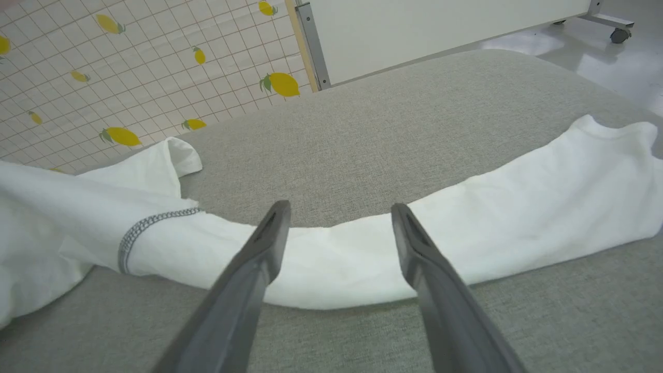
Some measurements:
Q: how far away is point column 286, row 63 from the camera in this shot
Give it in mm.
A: About 783 millimeters
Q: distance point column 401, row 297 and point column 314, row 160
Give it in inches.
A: About 5.7 inches
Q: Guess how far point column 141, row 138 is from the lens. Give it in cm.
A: About 87.9 centimeters
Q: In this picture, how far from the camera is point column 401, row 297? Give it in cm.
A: About 14.7 centimeters
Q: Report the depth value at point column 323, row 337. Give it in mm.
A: About 143 millimeters
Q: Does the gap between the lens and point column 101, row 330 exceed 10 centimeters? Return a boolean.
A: True
